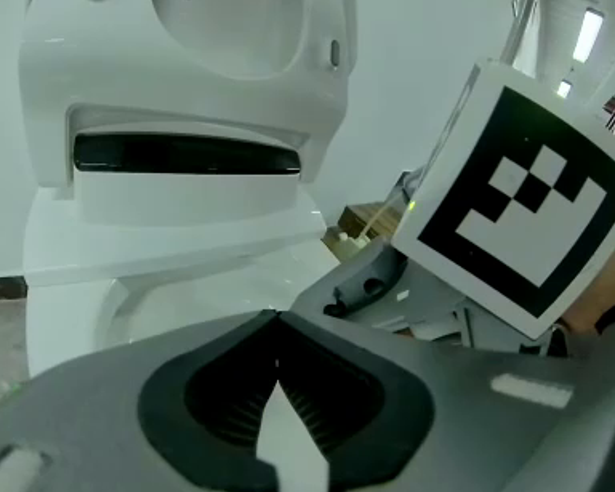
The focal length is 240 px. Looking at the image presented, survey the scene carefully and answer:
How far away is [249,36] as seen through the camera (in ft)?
0.802

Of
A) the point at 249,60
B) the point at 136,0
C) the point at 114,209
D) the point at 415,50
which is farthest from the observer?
the point at 415,50

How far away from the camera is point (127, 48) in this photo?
4.77 inches

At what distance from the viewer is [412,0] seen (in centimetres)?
50.2

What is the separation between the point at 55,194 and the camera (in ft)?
0.550

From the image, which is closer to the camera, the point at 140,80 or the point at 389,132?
the point at 140,80

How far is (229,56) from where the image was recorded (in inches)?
9.62

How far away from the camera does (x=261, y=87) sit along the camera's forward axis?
22.4cm

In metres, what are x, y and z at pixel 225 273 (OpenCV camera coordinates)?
(-0.136, 0.049, 0.393)

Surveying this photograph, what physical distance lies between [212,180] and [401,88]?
839 mm

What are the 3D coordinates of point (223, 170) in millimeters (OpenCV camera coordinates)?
(-97, -86, 259)

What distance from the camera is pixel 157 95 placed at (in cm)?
16.6

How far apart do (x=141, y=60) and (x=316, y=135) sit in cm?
25.0

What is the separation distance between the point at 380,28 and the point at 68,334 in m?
0.912

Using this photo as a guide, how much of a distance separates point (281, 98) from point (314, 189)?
59.2 cm

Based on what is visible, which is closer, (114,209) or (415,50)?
(114,209)

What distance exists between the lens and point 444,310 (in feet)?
0.302

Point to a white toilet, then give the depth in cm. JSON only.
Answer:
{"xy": [175, 263], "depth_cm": 24.6}
